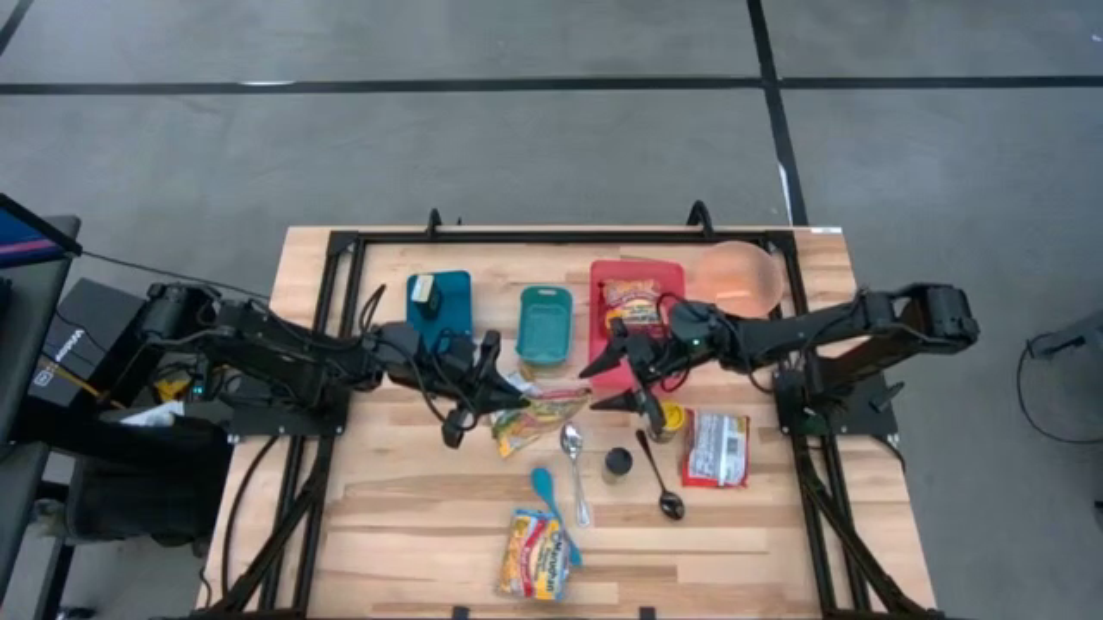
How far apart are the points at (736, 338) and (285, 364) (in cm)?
69.8
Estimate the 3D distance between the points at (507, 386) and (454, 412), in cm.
8.9
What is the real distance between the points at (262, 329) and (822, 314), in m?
0.734
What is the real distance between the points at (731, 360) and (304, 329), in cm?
59.4
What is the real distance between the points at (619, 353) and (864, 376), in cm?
37.4
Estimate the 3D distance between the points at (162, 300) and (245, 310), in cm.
10.0
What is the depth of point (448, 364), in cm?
72.1
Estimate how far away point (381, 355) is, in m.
0.709
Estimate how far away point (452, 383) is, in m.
0.751
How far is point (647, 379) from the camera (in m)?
0.820
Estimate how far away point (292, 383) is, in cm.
87.8
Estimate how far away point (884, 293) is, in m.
0.691
